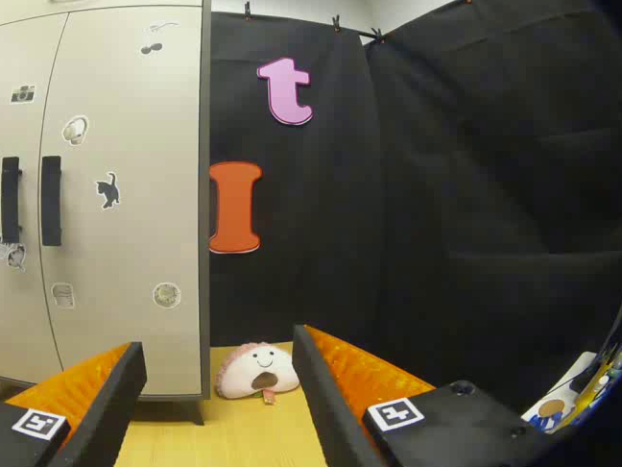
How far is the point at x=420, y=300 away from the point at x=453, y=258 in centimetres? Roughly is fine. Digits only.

21

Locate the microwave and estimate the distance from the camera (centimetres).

not in frame

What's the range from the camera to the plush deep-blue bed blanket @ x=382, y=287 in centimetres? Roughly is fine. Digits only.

not in frame

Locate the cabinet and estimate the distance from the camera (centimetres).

x=77, y=185, 36 centimeters

